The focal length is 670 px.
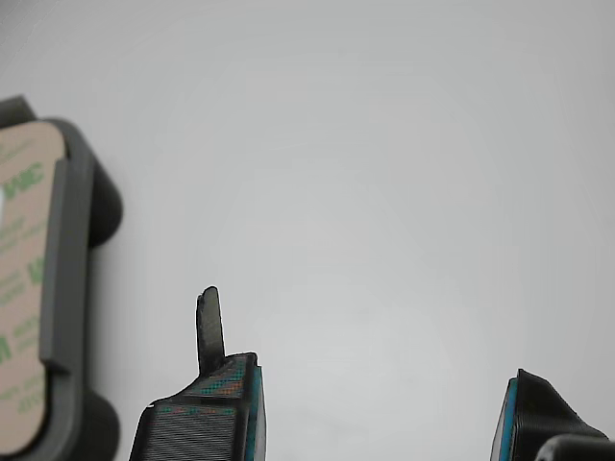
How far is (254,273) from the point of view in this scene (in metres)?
0.297

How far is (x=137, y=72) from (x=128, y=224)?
0.100m

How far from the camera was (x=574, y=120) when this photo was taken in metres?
0.317

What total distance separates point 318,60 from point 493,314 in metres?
0.165

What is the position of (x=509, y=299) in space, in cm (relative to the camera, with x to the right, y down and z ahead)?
(8.5, 2.4, 28.3)

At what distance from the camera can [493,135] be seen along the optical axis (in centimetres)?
31.6

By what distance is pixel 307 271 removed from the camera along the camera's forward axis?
29.7 cm

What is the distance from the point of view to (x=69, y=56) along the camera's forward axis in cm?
37.5

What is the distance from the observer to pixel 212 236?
30.7 centimetres

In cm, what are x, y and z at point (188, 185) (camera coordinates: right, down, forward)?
(-6.4, -2.9, 32.1)

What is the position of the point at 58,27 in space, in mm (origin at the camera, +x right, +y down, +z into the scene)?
(-177, -149, 392)

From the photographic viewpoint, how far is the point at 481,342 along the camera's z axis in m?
0.276

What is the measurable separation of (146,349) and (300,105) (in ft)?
0.475

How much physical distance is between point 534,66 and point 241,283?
7.71 inches

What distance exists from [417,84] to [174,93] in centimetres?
13.1

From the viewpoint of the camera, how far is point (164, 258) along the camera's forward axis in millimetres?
305

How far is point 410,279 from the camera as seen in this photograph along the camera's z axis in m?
0.291

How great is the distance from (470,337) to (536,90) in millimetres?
141

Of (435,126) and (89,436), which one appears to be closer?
(89,436)
